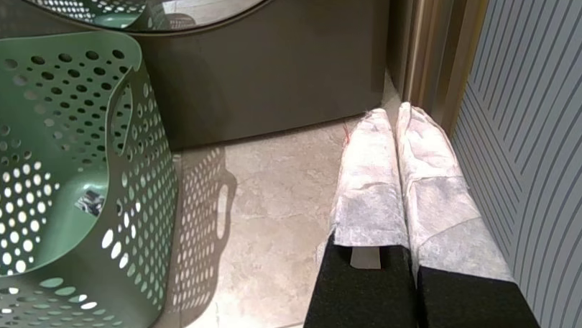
### How far is the surface at (2,264) from the surface at (73,180)? Tell me briefly.
Close to 7.6 inches.

### Depth reading at the surface at (11,90)? Tell me briefly.
Maybe 29.9 inches.

### Tell me the distance from the camera to the surface at (537,8). Answer in a sentence.
The camera is 10.9 inches from the surface at (537,8).

### Quick one: depth of the surface at (291,251)? Tell me briefly.
Roughly 31.4 inches from the viewpoint.

### Which one is less deep in the scene, the surface at (2,264) or the surface at (73,180)? Answer in a sentence.
It looks like the surface at (2,264) is nearer.

